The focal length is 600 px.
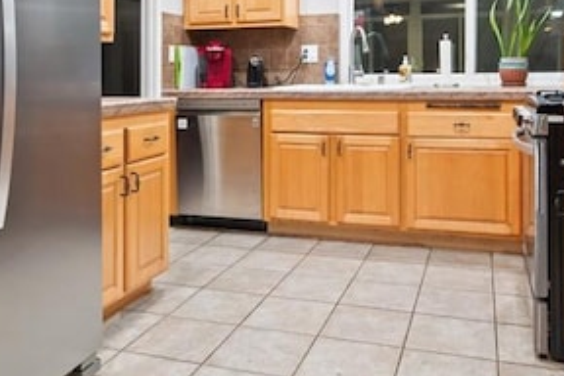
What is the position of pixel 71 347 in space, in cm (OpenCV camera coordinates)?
(-62, 46, 185)

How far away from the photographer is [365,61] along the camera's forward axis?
13.9 ft

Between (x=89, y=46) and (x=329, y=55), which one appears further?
(x=329, y=55)

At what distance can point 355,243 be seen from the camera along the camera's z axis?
360 centimetres

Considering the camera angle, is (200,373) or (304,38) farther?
(304,38)

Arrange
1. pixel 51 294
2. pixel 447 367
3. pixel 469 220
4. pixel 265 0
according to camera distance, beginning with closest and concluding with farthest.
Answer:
pixel 51 294, pixel 447 367, pixel 469 220, pixel 265 0

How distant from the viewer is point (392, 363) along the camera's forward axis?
2.08 m

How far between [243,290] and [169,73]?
1943 mm

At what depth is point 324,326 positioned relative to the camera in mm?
2386

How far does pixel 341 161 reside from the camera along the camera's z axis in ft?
11.6

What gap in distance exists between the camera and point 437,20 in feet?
13.3

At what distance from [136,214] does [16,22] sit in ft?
3.66

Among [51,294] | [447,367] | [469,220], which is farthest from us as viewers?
[469,220]

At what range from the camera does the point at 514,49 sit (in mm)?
3688

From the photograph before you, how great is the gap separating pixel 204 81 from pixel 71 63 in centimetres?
273

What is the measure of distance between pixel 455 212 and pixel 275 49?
72.8 inches

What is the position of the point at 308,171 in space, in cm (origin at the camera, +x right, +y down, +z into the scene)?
(16, -11, 359)

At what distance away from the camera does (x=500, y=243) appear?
3.34 m

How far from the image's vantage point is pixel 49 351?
1.75 meters

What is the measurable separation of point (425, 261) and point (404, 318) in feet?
2.73

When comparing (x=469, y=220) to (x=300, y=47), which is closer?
(x=469, y=220)

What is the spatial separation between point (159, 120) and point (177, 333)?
35.2 inches

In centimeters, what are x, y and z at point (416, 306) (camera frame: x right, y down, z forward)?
(57, 49, 258)
